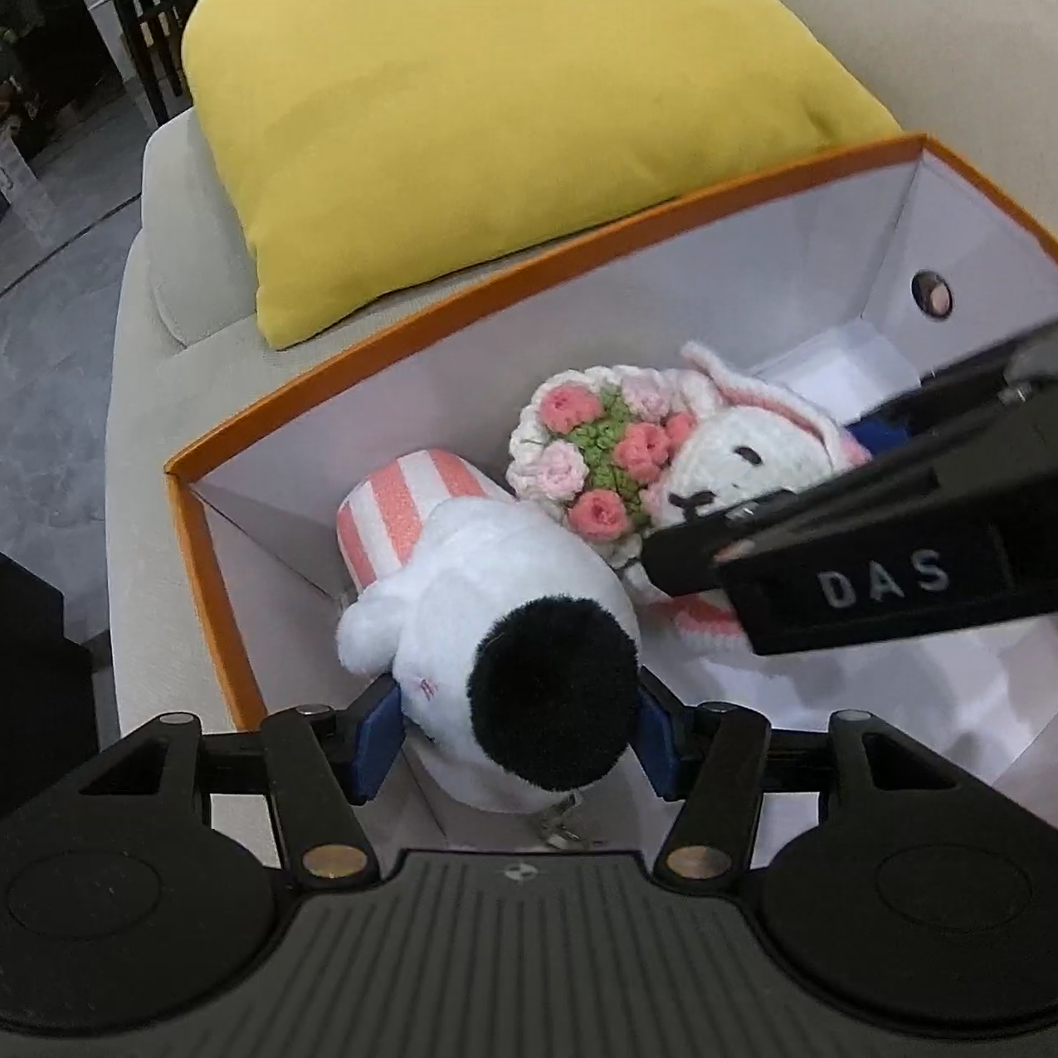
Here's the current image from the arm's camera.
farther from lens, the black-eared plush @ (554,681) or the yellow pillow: the yellow pillow
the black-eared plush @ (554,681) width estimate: 33 millimetres
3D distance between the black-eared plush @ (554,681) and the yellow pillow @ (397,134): 300 millimetres
